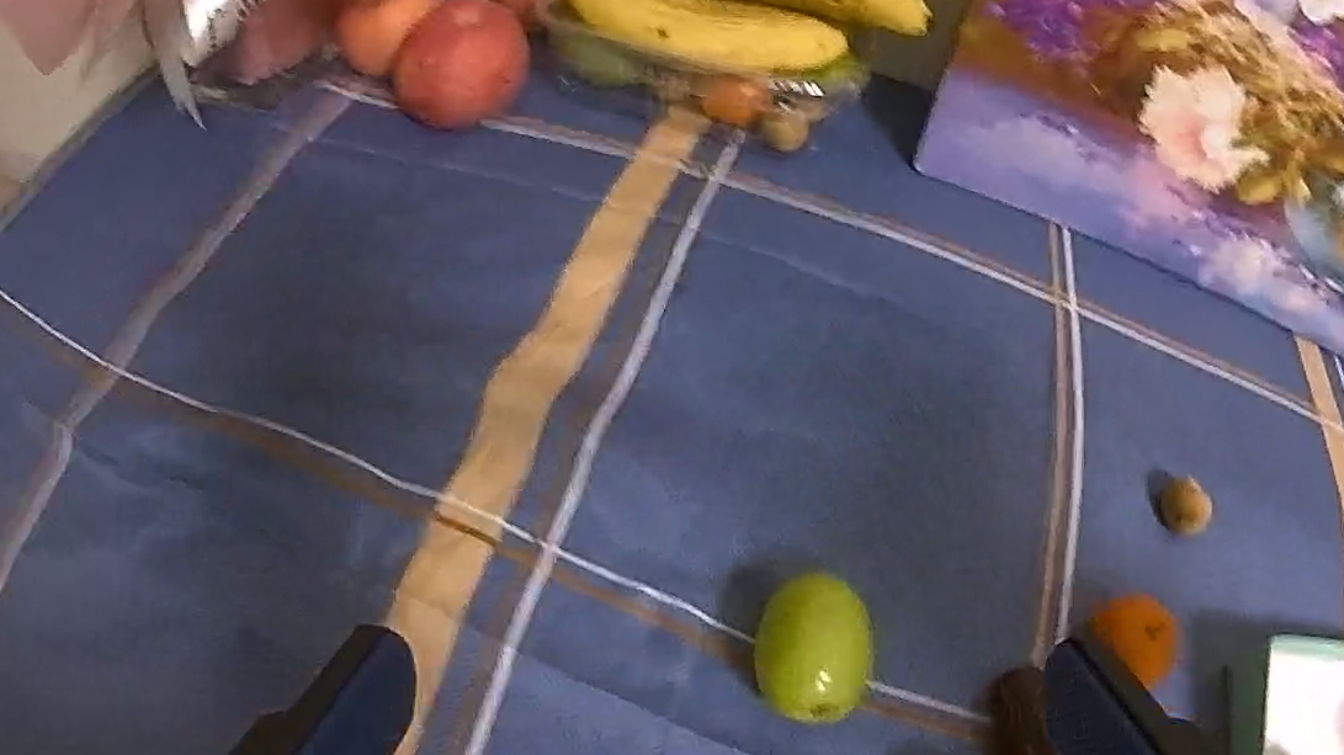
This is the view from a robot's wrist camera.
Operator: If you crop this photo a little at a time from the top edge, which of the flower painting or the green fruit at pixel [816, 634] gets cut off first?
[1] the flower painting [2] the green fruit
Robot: [1]
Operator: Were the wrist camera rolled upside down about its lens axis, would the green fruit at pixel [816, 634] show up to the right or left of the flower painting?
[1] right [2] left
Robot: [1]
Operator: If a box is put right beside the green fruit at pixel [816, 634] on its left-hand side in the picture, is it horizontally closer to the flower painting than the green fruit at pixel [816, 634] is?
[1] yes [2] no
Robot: [2]
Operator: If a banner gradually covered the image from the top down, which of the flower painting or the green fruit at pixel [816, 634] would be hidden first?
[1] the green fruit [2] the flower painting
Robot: [2]
